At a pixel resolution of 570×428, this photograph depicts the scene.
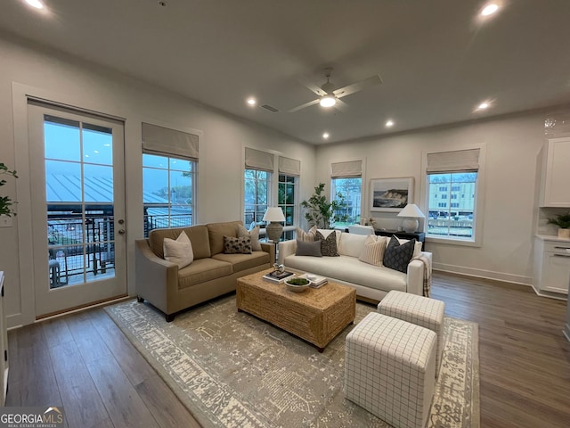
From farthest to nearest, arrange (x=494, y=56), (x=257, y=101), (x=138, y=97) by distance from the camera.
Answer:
(x=257, y=101) > (x=138, y=97) > (x=494, y=56)

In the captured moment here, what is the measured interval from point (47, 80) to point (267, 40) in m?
2.40

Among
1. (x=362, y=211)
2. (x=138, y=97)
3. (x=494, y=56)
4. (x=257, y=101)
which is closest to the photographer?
(x=494, y=56)

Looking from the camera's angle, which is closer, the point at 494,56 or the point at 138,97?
the point at 494,56

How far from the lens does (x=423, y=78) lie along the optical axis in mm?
2889

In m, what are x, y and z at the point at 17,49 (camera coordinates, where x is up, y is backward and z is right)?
(1.64, -2.32, -2.67)

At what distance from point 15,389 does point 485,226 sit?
6199mm

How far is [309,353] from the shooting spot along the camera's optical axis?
2066 mm

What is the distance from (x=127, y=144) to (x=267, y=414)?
3.35 metres

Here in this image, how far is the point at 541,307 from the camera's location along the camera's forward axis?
3.06 m

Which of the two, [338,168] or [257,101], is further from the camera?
[338,168]

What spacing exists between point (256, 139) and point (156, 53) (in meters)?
2.40

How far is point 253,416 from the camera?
1.46 m

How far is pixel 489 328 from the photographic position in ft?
8.32

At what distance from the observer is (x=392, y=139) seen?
204 inches

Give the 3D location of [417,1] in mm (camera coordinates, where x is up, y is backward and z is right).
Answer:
(1633, -1789, 1017)

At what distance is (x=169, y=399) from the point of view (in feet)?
5.19

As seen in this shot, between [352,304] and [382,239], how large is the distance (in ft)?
4.13

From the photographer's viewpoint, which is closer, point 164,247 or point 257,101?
point 164,247

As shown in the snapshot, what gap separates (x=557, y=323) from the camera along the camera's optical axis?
265cm

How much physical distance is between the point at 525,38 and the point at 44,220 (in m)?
5.15

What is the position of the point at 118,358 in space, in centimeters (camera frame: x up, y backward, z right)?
(-123, -198, -142)

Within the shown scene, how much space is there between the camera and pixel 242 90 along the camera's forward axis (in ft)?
11.0
